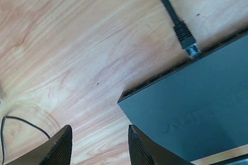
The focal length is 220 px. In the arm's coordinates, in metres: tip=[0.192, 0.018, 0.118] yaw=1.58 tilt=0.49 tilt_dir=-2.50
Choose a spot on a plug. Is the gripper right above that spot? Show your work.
Plug: at (183, 32)
Where the gripper would land: (129, 76)
Gap right in the picture ≈ 0.048 m
Gap up in the picture ≈ 0.052 m
Picture right, in the arm's axes = (cos(yaw), sin(yaw)) = (cos(1.58), sin(1.58)) = (-0.009, 1.000)
Picture up, in the arm's axes = (-sin(yaw), cos(yaw)) = (-1.000, -0.009)
Move = gap right * picture right + gap up * picture up = 0.048 * (-0.009, 1.000) + 0.052 * (-1.000, -0.009) = (-0.052, 0.048) m
Target = tip + move = (0.192, 0.018) + (-0.052, 0.048) = (0.140, 0.066) m
Distance to move = sqrt((-0.052)^2 + 0.048^2) = 0.071 m
Lined up (within 0.02 m)? 0.071 >= 0.02, so no
